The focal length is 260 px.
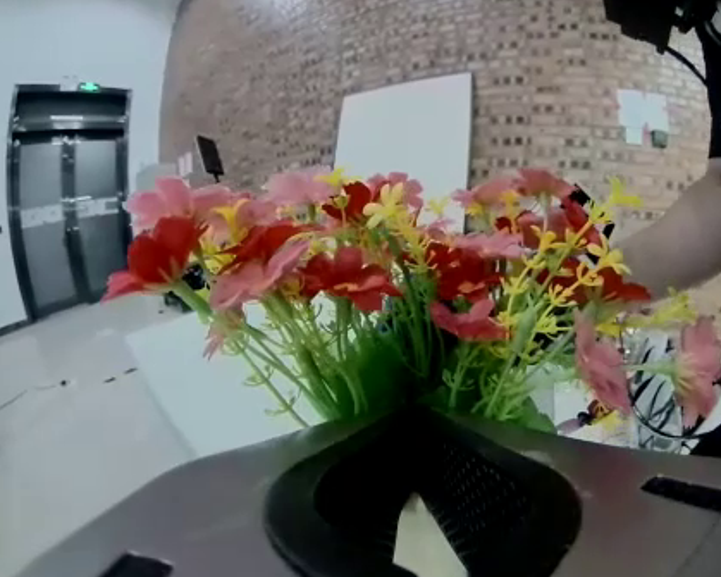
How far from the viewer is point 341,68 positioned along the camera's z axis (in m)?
1.614

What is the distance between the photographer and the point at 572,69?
0.857 m

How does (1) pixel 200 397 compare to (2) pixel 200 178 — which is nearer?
(1) pixel 200 397

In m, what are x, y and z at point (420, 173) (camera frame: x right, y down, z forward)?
(0.326, -0.657, 1.367)

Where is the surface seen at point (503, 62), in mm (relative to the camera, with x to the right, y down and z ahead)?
(763, -1315, 1054)

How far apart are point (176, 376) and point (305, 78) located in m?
2.367

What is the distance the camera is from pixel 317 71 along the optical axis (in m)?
1.730

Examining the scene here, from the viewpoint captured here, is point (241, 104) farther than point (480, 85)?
Yes

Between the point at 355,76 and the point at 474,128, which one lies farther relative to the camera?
the point at 355,76

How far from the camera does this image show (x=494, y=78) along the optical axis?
111.2 cm

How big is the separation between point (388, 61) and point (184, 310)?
3.139 metres

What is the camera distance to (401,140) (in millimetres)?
1414

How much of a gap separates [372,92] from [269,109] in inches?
44.86

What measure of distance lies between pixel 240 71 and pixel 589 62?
121.07 inches

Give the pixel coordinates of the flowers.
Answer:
(405, 272)

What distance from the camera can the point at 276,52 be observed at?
74.95 inches

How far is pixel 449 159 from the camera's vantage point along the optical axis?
1262 millimetres

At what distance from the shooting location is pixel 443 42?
1194 millimetres
